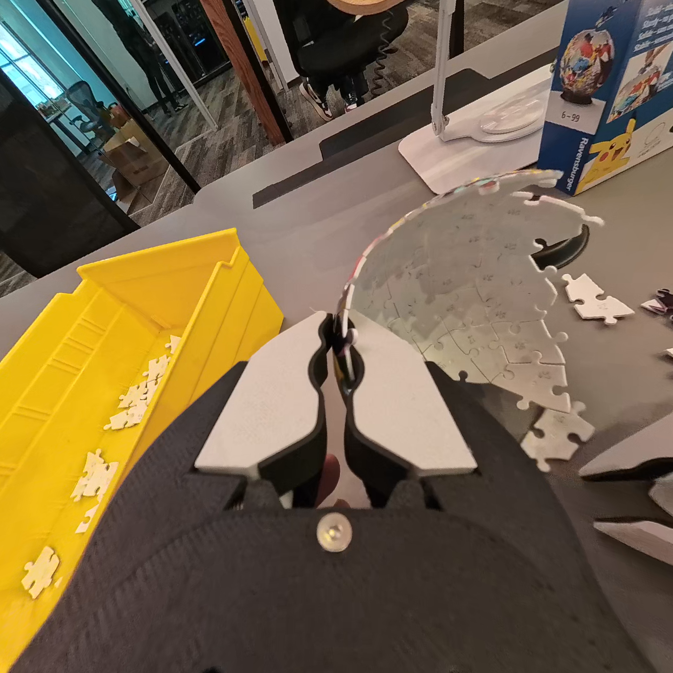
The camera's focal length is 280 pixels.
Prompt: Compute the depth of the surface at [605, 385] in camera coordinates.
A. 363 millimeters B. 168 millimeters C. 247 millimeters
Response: B. 168 millimeters

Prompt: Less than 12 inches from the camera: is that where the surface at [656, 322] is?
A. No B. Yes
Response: B. Yes

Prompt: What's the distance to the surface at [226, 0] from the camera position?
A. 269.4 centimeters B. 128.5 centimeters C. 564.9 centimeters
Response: B. 128.5 centimeters

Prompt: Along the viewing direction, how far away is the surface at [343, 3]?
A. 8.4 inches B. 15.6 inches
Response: A. 8.4 inches

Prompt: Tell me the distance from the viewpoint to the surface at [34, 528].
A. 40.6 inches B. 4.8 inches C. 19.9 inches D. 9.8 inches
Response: D. 9.8 inches

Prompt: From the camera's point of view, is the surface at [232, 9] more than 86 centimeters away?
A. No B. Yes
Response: B. Yes

